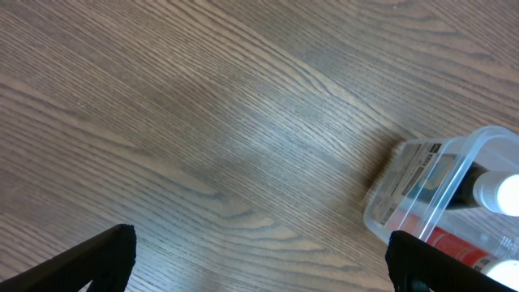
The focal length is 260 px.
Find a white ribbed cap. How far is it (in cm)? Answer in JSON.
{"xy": [496, 186], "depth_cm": 18.1}
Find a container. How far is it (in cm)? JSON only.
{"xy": [413, 191], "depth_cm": 22.3}
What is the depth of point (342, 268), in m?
0.294
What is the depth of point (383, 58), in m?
0.284
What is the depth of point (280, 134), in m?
0.277
